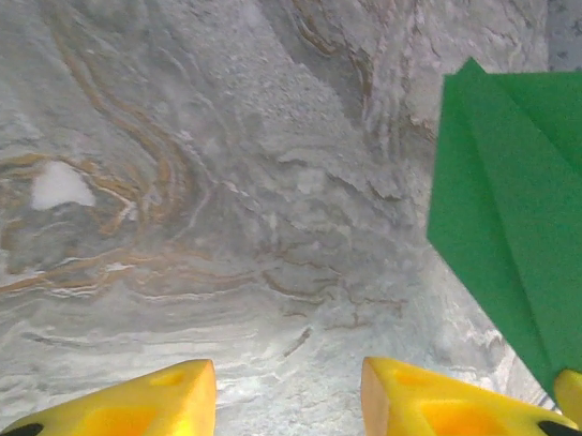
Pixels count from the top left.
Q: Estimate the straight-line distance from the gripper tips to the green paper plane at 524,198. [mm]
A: My estimate: 177 millimeters.
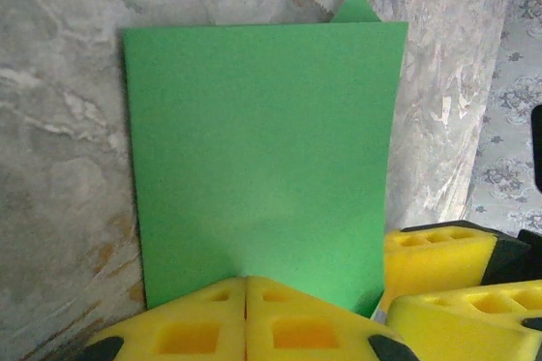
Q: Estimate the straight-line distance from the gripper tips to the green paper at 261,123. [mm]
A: My estimate: 44 millimeters.
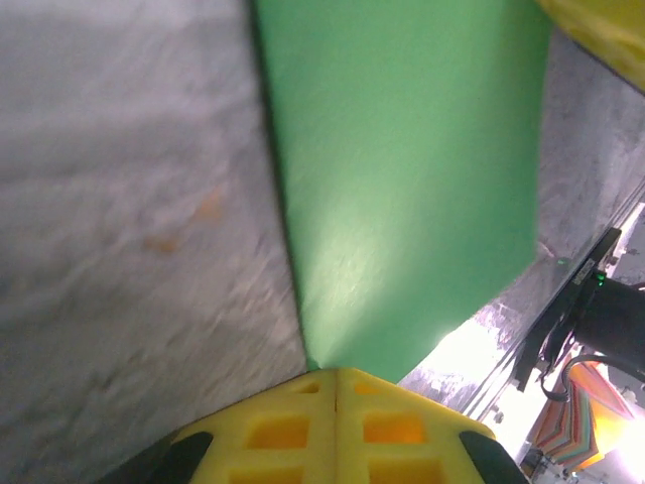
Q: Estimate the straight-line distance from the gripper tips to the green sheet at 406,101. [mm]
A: My estimate: 66 millimeters.
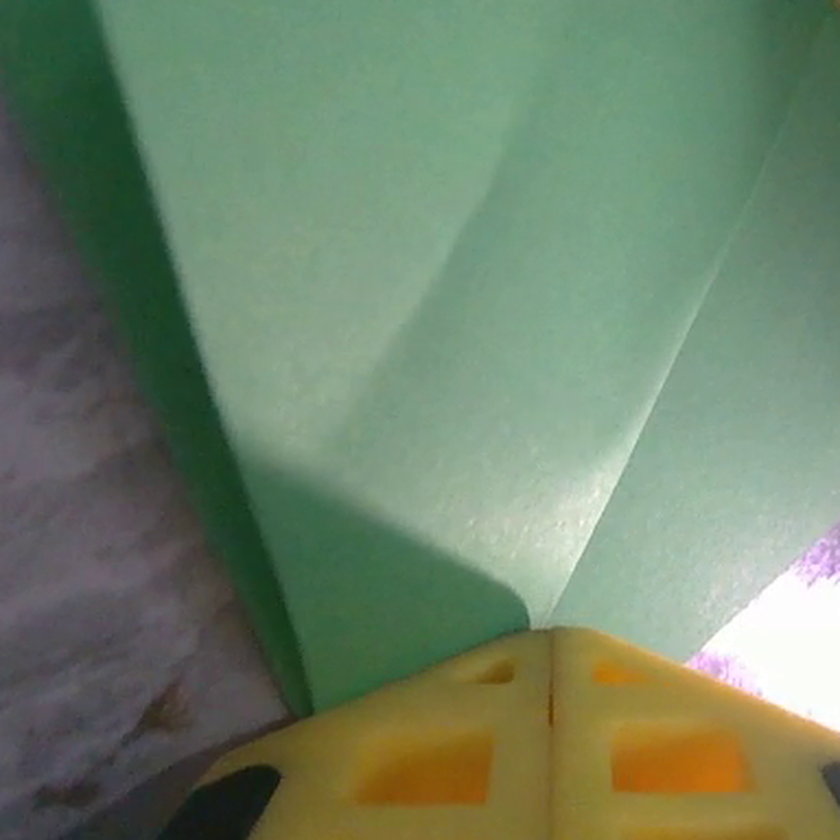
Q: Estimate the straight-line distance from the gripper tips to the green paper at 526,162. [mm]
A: My estimate: 55 millimeters.
